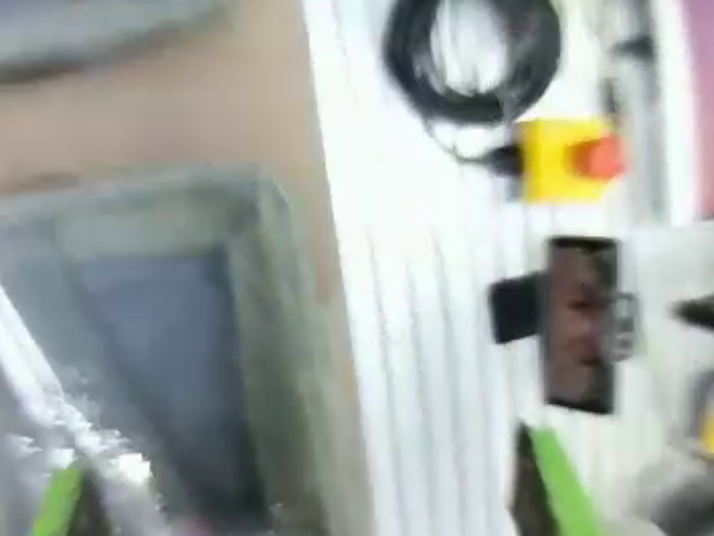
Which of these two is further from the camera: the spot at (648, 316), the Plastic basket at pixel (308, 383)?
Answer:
spot at (648, 316)
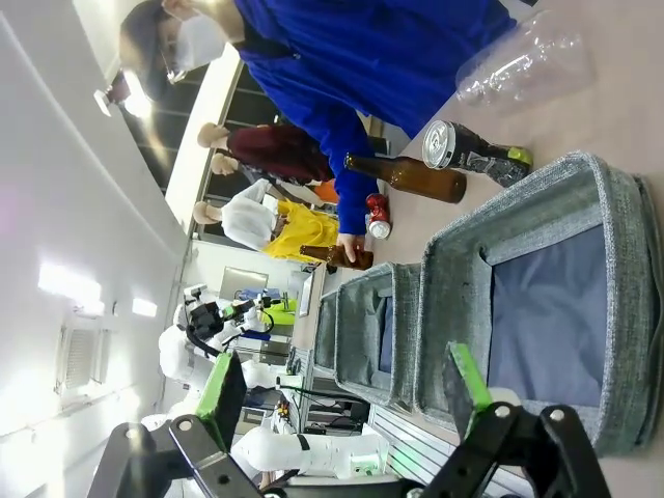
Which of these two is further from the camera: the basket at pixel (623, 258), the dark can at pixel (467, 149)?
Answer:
dark can
